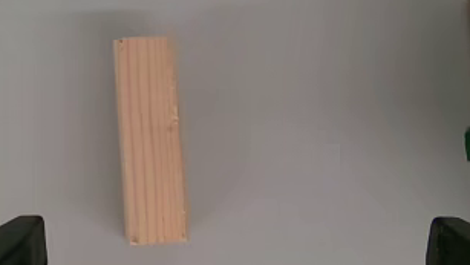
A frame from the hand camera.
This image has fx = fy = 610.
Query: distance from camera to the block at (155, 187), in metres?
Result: I'd estimate 0.354m.
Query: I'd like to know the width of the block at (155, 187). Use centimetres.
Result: About 3.5cm across.
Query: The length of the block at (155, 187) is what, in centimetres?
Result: Around 12.2cm long.
